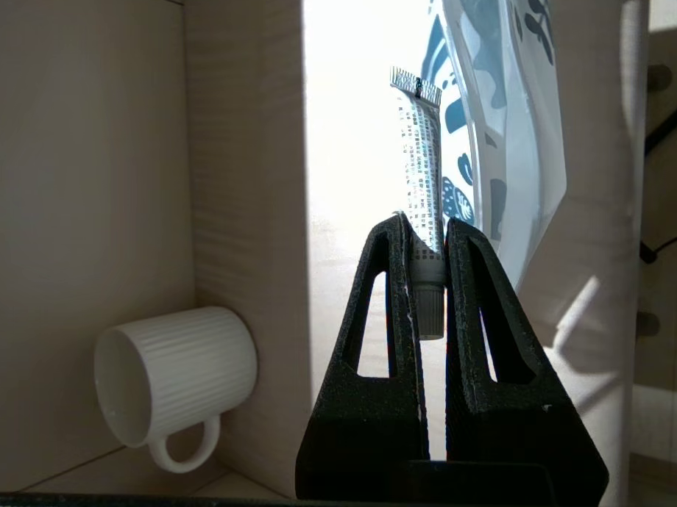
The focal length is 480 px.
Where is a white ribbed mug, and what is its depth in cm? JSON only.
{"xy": [174, 370], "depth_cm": 34.2}
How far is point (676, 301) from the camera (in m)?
0.882
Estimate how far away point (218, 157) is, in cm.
41.2
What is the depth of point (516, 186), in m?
0.171
